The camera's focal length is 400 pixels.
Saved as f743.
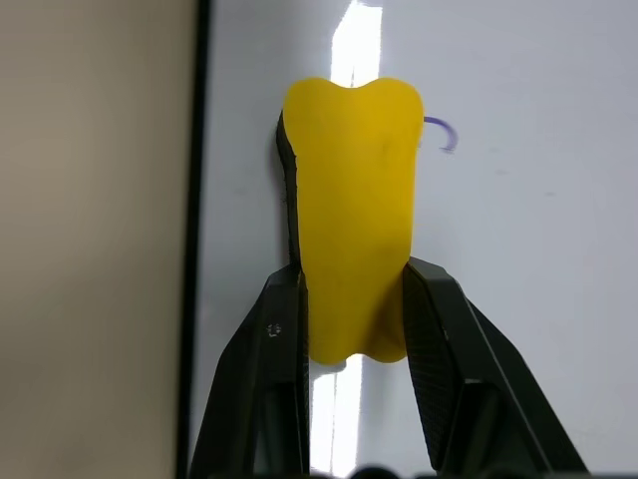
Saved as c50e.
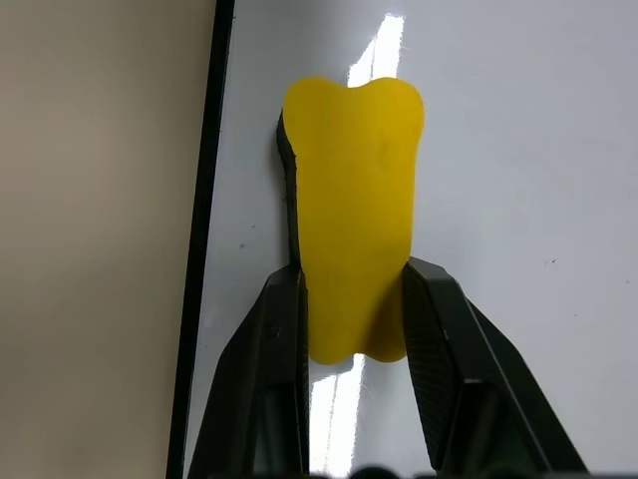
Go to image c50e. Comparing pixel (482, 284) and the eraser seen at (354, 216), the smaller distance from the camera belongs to the eraser seen at (354, 216).
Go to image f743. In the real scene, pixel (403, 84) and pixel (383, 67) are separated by 2.6cm, point to point.
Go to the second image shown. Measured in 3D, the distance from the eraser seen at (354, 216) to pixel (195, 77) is 5.4cm.
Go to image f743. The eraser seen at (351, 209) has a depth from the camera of 8.8cm.
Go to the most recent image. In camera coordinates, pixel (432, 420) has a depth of 7.4cm.
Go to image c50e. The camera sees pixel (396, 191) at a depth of 8.8cm.
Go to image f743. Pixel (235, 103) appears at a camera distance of 10.4cm.
